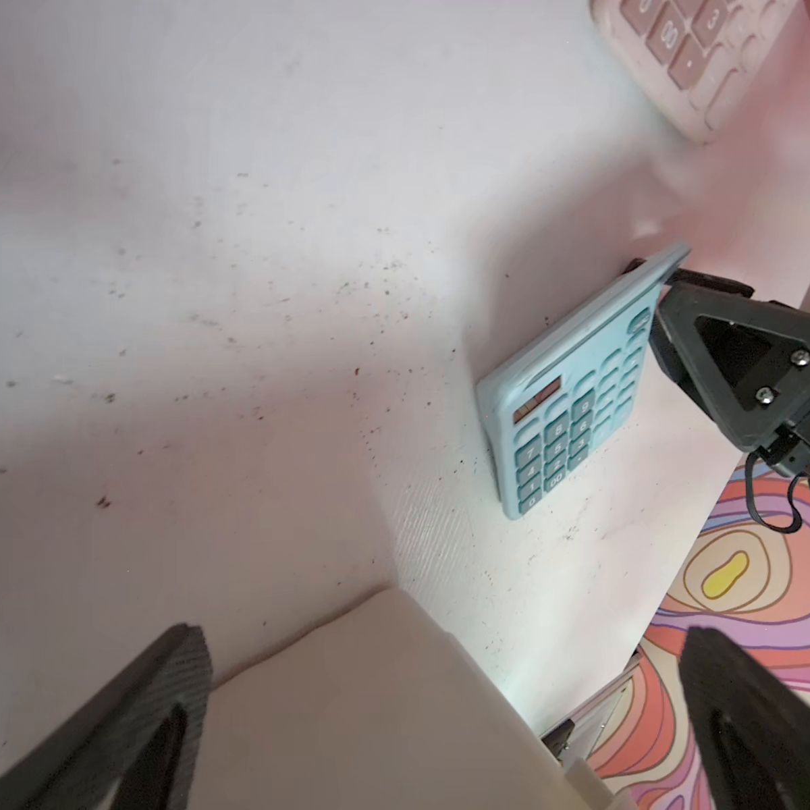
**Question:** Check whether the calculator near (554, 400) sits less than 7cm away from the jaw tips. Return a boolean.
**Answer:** false

